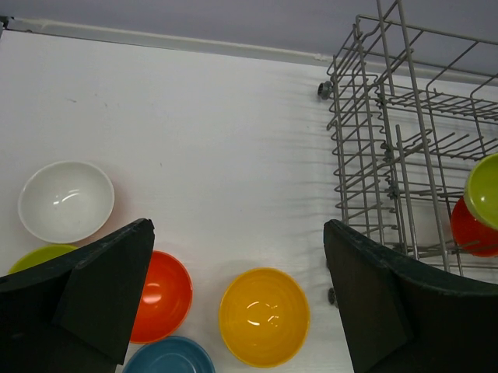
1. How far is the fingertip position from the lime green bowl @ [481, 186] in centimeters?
40.5
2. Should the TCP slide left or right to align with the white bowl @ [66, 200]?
left
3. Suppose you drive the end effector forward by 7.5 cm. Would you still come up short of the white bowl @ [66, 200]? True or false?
True.
